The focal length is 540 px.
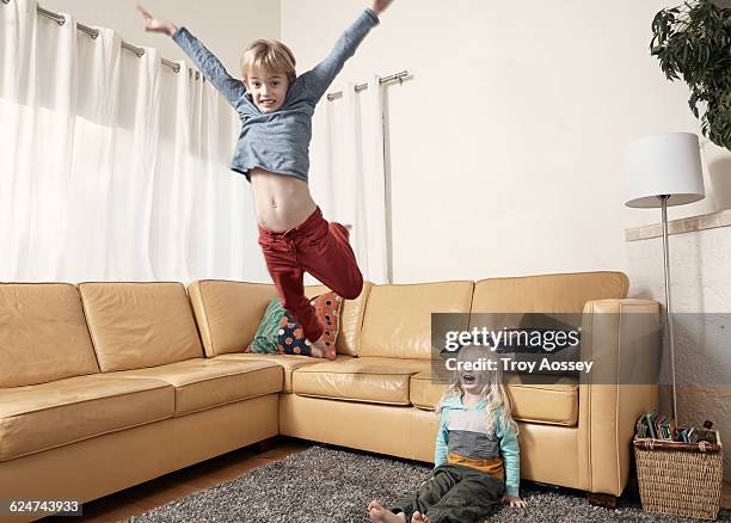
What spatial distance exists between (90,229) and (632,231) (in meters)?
2.88

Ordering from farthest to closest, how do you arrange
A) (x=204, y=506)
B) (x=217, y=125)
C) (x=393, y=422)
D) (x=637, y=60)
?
(x=217, y=125) → (x=637, y=60) → (x=393, y=422) → (x=204, y=506)

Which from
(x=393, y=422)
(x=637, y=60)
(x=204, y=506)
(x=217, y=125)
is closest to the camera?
(x=204, y=506)

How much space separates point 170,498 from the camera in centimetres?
204

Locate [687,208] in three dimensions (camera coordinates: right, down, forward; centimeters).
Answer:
(157, -26, 263)

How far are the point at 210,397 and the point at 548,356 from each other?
142cm

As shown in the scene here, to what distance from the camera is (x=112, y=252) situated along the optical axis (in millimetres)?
3119

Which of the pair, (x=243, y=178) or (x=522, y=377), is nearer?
(x=522, y=377)

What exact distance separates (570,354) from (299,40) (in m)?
3.38

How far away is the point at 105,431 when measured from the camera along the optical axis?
1896 millimetres

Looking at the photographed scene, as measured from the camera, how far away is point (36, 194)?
2.80 m

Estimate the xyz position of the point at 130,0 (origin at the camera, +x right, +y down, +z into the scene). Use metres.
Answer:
(-1.49, -1.66, 3.43)

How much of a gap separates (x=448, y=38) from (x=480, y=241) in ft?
4.51

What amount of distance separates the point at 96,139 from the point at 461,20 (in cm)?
237

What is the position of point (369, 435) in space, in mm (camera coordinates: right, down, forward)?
(19, 778, 2414)

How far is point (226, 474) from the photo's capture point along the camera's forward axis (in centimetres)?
231

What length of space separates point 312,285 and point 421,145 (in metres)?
1.19

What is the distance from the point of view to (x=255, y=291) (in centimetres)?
339

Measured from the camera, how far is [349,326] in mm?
3197

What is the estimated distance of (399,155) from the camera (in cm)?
371

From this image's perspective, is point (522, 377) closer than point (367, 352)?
Yes

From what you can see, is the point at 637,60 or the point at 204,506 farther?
the point at 637,60

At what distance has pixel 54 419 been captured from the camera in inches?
68.3
